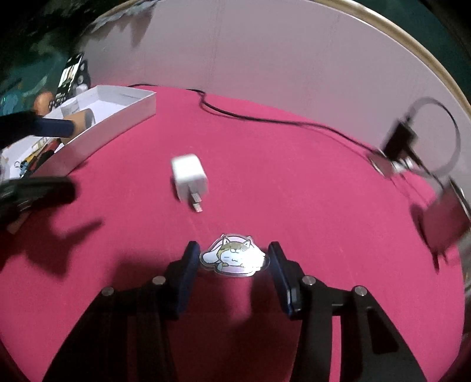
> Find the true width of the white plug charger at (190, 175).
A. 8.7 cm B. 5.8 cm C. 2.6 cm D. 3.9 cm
C.
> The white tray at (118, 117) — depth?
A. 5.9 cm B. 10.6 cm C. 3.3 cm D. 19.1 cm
D.
